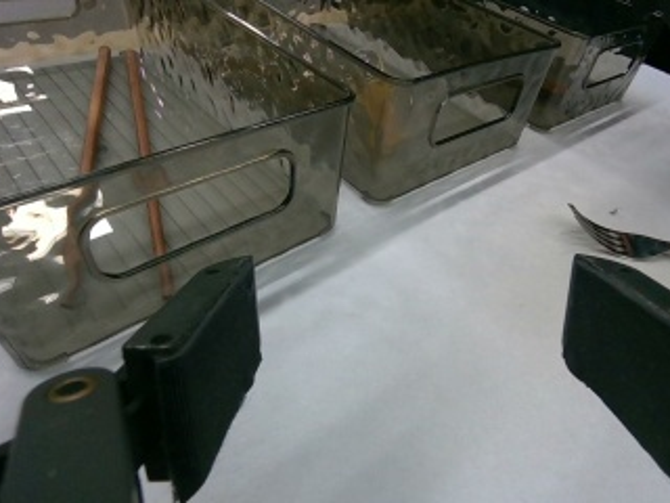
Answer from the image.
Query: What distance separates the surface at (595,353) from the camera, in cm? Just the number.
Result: 8.7
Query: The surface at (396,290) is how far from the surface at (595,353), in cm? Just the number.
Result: 13.7
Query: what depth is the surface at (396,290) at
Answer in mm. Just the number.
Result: 222
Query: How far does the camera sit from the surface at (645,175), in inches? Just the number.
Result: 12.7
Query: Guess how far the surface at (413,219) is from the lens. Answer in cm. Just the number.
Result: 26.2
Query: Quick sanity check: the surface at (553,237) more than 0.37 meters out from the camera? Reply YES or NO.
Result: NO
